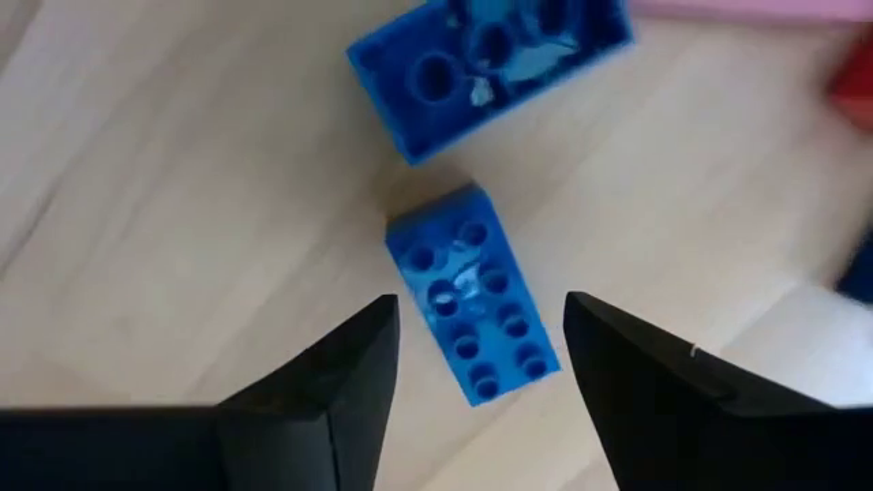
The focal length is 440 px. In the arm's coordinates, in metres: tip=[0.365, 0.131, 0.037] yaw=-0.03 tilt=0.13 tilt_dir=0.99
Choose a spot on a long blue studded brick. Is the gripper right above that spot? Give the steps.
Long blue studded brick: at (446, 243)
Going straight down, the gripper lands at: (466, 293)
Offset right in the picture ≈ -0.005 m
Offset up in the picture ≈ 0.015 m
Picture right, in the arm's axes = (cos(yaw), sin(yaw)) = (cos(-0.03), sin(-0.03)) = (1.000, -0.030)
Picture up, in the arm's axes = (-sin(yaw), cos(yaw)) = (0.030, 1.000)
Move = offset right × picture right + offset up × picture up = -0.005 × (1.000, -0.030) + 0.015 × (0.030, 1.000) = (-0.005, 0.015) m
Target = tip + move = (0.365, 0.131) + (-0.005, 0.015) = (0.360, 0.146) m
Length of the move = √((-0.005)² + 0.015²) = 0.016 m
Lined up (within 0.02 m)? 0.016 < 0.02, so yes
